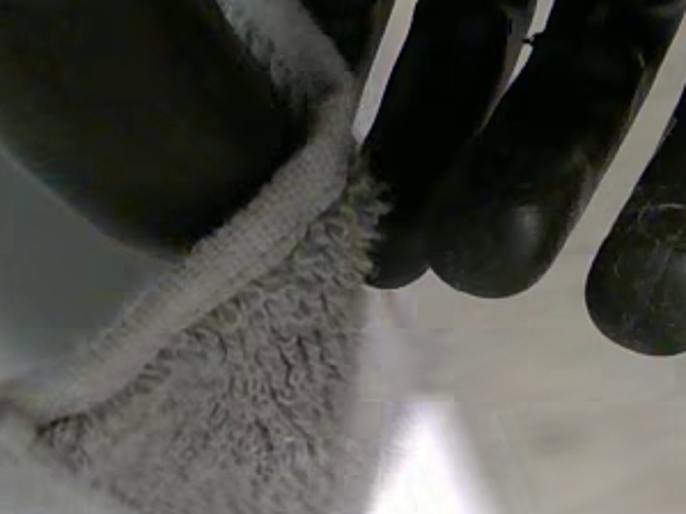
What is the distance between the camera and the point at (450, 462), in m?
About 0.639m.
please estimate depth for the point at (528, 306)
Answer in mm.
About 640mm.
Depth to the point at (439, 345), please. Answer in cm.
About 67.1cm.
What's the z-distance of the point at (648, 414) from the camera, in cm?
About 59.1cm.
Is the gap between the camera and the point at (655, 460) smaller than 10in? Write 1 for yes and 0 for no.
0
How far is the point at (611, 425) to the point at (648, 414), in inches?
About 1.0in.
